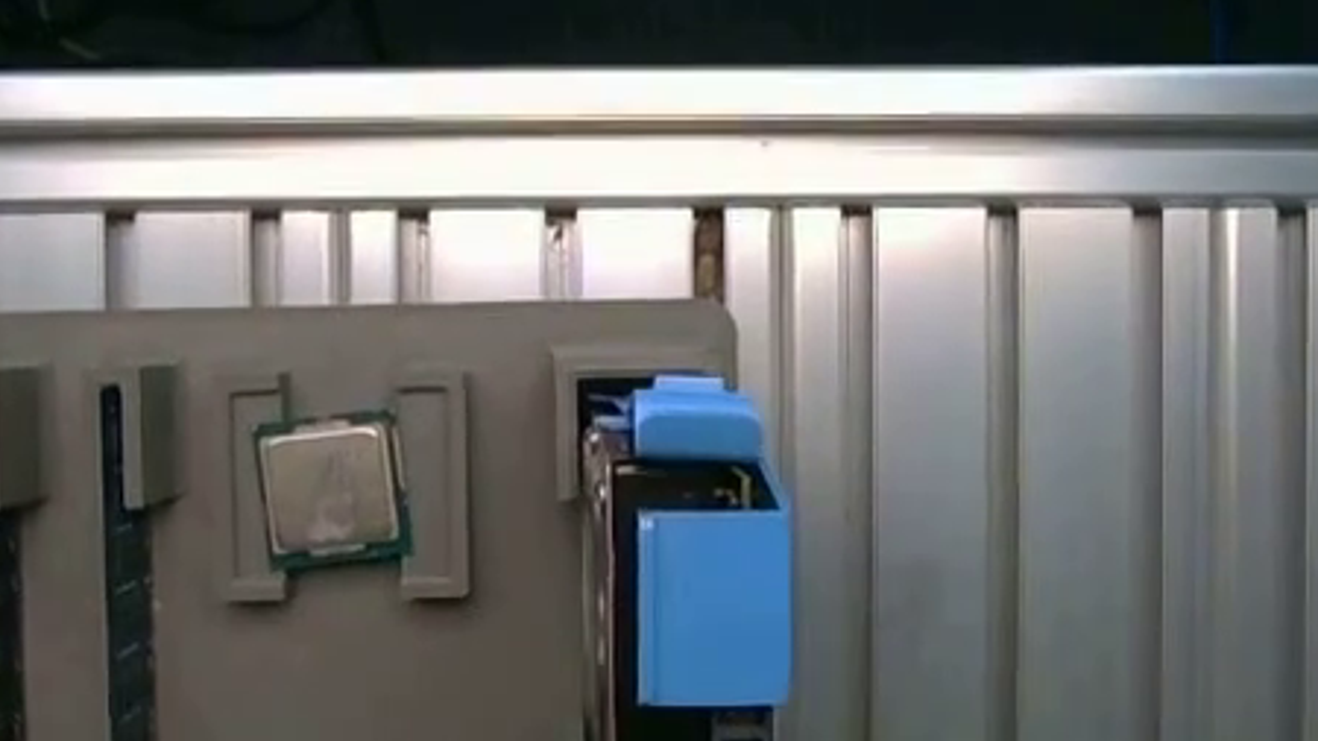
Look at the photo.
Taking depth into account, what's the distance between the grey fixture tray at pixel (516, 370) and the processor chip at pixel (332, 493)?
5.7 cm.
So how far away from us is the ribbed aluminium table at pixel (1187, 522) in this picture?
31.6 cm.
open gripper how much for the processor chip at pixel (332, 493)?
3.6 cm.
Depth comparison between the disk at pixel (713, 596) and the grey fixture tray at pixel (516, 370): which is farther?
The grey fixture tray.
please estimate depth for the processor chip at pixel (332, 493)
29.3 cm.
